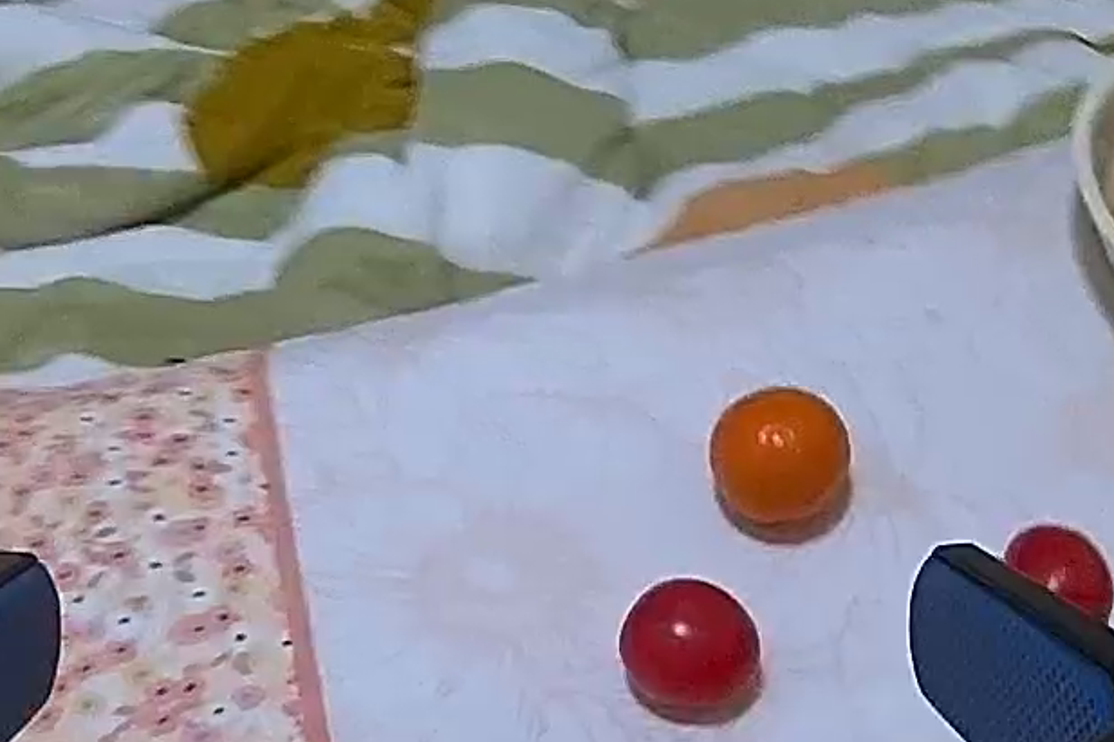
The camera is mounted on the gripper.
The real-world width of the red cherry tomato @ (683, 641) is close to 1.3 inches.
